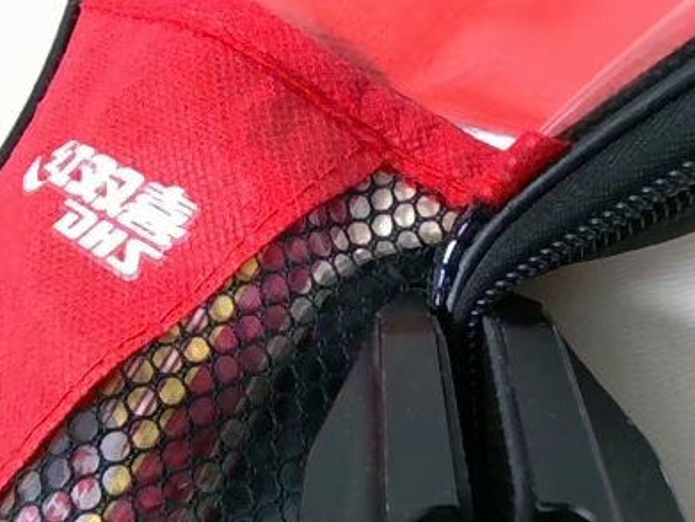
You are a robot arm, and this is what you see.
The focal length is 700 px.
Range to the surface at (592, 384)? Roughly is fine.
0.07 m

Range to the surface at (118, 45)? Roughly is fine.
0.13 m

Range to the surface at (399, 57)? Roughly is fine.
0.11 m

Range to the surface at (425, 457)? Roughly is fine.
0.06 m

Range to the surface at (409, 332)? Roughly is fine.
0.08 m

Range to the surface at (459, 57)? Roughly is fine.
0.10 m

